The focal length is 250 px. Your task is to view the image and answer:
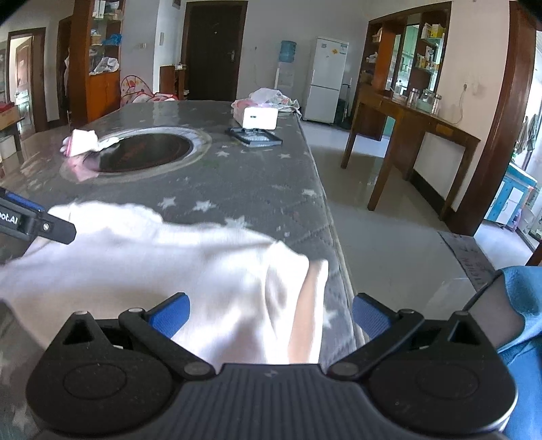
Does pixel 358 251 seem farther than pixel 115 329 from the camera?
Yes

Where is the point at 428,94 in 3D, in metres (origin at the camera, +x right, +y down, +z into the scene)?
(1.384, -1.231, 1.640)

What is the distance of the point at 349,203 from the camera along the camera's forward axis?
1756 millimetres

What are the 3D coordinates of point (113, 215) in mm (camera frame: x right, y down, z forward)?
(-155, -18, 213)

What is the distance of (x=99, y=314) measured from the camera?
0.138m

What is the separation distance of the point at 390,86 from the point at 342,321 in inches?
165.67

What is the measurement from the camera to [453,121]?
5.102ft

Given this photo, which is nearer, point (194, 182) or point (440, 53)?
point (194, 182)

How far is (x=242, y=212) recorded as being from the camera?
0.954ft

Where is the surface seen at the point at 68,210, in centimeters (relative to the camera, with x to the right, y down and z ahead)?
(-21.3, -2.5, 19.9)

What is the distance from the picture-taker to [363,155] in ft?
9.020

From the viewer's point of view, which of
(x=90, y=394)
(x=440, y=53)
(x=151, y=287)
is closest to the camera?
(x=90, y=394)

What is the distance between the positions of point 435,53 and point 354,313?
3.286 m

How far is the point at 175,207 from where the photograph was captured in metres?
0.281

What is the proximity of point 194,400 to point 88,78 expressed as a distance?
366.6 cm

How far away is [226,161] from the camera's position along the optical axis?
0.401 m

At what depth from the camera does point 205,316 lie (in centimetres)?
15.2

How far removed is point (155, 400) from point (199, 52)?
4764 mm

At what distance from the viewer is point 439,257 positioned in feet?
4.545

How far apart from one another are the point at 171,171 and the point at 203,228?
19.4cm

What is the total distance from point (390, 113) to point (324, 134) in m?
1.912

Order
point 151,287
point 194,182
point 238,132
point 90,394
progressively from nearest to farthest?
point 90,394
point 151,287
point 194,182
point 238,132

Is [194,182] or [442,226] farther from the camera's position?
[442,226]
